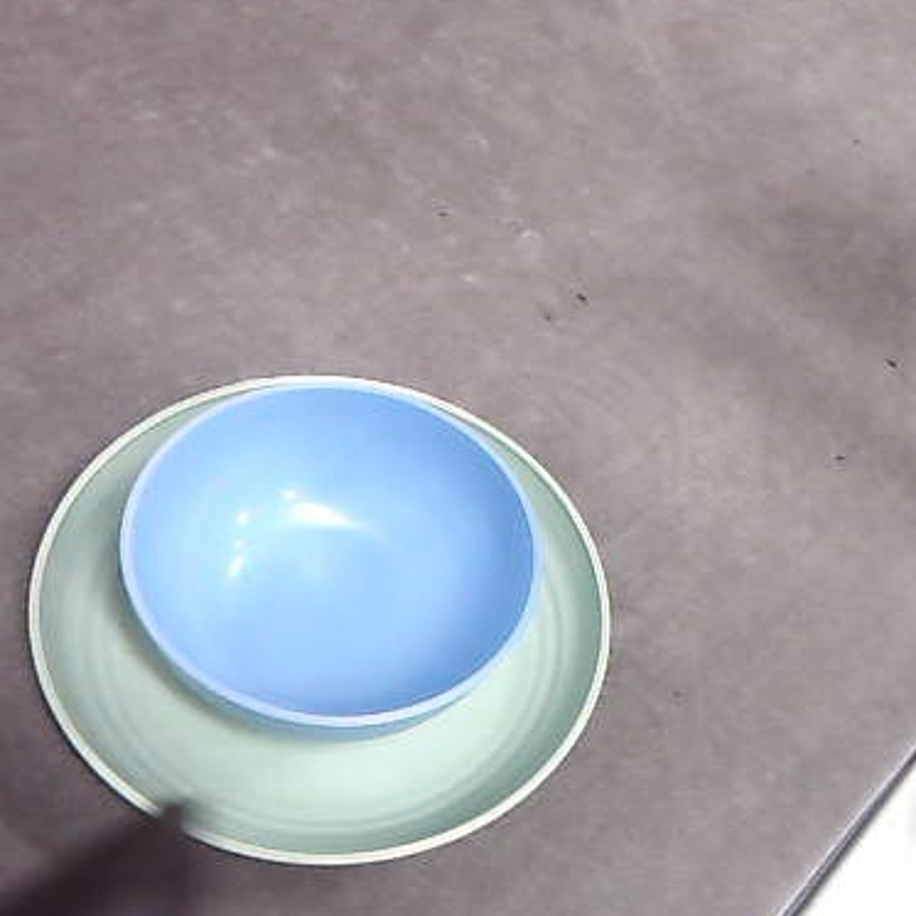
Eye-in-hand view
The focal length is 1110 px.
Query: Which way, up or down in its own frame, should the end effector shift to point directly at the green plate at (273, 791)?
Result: Down.
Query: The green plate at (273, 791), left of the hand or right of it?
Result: Left.
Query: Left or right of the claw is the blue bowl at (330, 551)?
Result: Left.
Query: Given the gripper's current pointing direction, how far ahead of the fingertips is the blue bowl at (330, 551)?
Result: 29.4 cm.
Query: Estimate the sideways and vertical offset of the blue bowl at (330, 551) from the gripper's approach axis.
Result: 9.2 cm left and 7.7 cm down.
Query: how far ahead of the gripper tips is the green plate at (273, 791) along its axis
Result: 21.2 cm.
